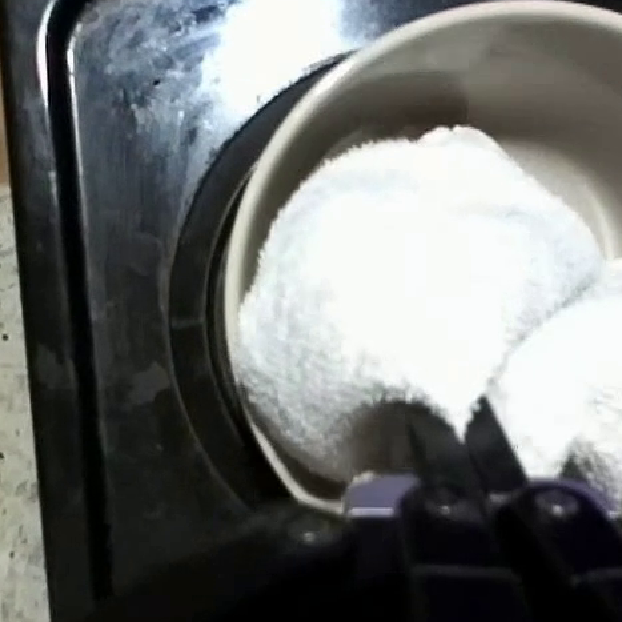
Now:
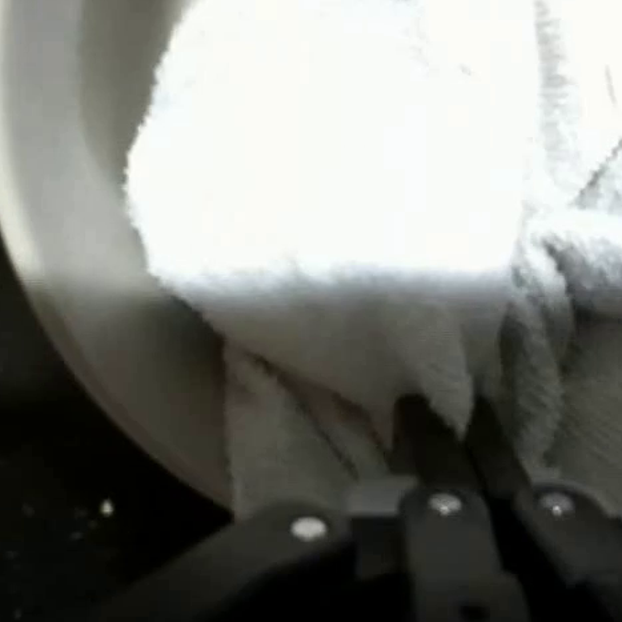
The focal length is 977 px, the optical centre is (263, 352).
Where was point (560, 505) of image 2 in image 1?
on the gripper
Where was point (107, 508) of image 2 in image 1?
out of view
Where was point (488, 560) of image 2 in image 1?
on the gripper
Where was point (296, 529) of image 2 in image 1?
on the gripper
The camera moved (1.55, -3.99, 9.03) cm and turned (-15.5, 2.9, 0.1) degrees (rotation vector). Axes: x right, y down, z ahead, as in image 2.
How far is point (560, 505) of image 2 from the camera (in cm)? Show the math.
Match in image 1: it moves with the camera, so can't triangulate
Depth by eye ≈ 12.7 cm
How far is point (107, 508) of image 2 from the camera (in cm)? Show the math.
Match in image 1: out of view, so can't triangulate
Depth by eye ≈ 26.4 cm
